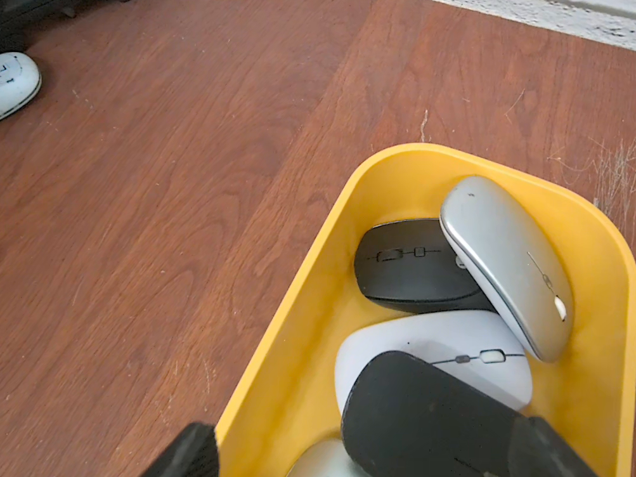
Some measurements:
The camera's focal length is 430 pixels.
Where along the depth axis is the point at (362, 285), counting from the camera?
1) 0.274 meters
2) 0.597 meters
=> 1) 0.274 meters
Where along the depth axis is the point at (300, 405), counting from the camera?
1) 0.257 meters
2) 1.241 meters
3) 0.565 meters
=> 1) 0.257 meters
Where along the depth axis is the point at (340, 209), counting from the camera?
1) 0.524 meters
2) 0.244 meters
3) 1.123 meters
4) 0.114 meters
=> 2) 0.244 meters
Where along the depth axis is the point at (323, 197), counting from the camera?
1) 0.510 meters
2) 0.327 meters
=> 2) 0.327 meters
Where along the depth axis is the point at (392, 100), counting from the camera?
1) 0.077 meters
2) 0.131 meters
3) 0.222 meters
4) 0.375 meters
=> 4) 0.375 meters
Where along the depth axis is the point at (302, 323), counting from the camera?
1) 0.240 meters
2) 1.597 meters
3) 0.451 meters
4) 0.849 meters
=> 1) 0.240 meters
